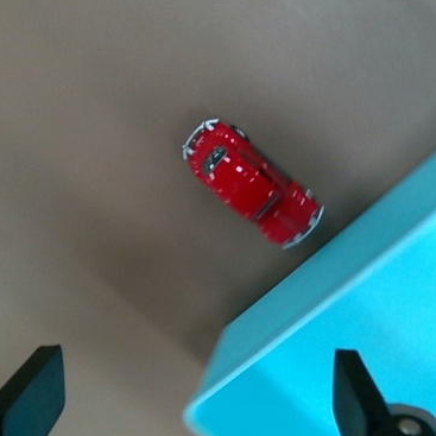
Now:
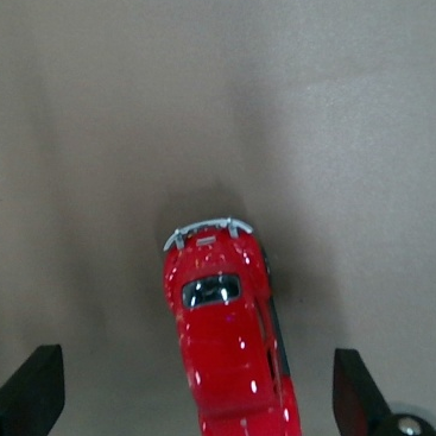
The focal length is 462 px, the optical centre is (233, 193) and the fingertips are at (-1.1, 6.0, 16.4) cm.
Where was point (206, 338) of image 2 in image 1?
[227, 185]
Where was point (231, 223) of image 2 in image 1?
[206, 124]
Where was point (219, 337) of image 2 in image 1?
[234, 181]
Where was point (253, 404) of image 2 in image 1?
[274, 200]
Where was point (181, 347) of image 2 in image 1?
[217, 195]
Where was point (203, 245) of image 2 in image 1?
[200, 143]
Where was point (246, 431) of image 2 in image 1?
[282, 218]
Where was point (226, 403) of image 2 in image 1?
[259, 209]
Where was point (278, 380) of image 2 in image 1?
[278, 182]
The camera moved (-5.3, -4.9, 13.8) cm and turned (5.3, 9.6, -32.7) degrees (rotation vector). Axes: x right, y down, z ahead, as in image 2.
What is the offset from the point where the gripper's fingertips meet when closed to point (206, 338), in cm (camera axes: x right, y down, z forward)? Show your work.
Same point in image 1: (227, 185)
Lens distortion: small
Without the rotation = (227, 185) rotated by (-5.3, -9.6, 32.7) degrees = (146, 202)
Disparity in y = 202 − 338 = -136 px
Pixels from centre = 202 − 193 = 9 px
Depth = (focal length × move down − pixels from centre × move ahead) ÷ disparity = (462 × (-4.9) − 9 × 13.8) ÷ (-136) = (-2263.8 − 124.2) ÷ (-136) = -2388 ÷ (-136) = 17.6 cm
Right of the camera = (x − centre x) × depth ÷ focal length = (206 − 233) × 17.6 ÷ 462 = -1.0 cm
Down from the camera = (y − centre y) × depth ÷ focal length = (338 − 193) × 17.6 ÷ 462 = 5.5 cm
From the fingertips = (right, down, depth) − fingertips = (-1.0, 5.5, 17.6) − (-1.1, 6.0, 16.4) = (0.1, -0.5, 1.2) cm
Between the fingers? maybe
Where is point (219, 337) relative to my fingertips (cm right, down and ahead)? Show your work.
Same point in image 1: (234, 181)
Lens distortion: small
Without the rotation = (234, 181) rotated by (-5.3, -9.6, 32.7) degrees = (154, 202)
Disparity in y = 202 − 337 = -135 px
Pixels from centre = 202 − 193 = 9 px
Depth = (focal length × move down − pixels from centre × move ahead) ÷ disparity = (462 × (-4.9) − 9 × 13.8) ÷ (-135) = (-2263.8 − 124.2) ÷ (-135) = -2388 ÷ (-135) = 17.7 cm
Right of the camera = (x − centre x) × depth ÷ focal length = (219 − 233) × 17.7 ÷ 462 = -0.5 cm
Down from the camera = (y − centre y) × depth ÷ focal length = (337 − 193) × 17.7 ÷ 462 = 5.5 cm
From the fingertips = (right, down, depth) − fingertips = (-0.5, 5.5, 17.7) − (-1.1, 6.0, 16.4) = (0.6, -0.5, 1.3) cm
Between the fingers? maybe
